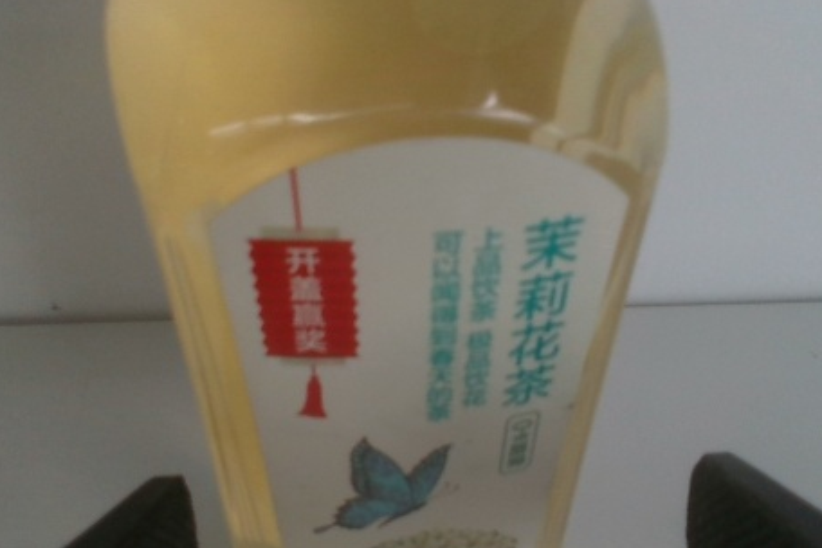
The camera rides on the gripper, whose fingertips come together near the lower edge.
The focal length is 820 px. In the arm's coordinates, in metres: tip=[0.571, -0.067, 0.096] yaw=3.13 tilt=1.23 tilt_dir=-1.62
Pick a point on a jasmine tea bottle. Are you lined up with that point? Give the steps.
Jasmine tea bottle: at (386, 318)
Where the gripper would land, going straight down: (448, 529)
Offset right in the picture ≈ -0.011 m
Offset up in the picture ≈ 0.002 m
Picture right, in the arm's axes = (cos(yaw), sin(yaw)) = (cos(3.13), sin(3.13)) = (-1.000, 0.012)
Picture up, in the arm's axes = (-sin(yaw), cos(yaw)) = (-0.012, -1.000)
Move = offset right × picture right + offset up × picture up = -0.011 × (-1.000, 0.012) + 0.002 × (-0.012, -1.000) = (0.011, -0.002) m
Goal = tip + move = (0.571, -0.067) + (0.011, -0.002) = (0.582, -0.069) m
Distance to move = √(0.011² + (-0.002)²) = 0.011 m
Lined up (within 0.02 m)? 0.011 < 0.02, so yes
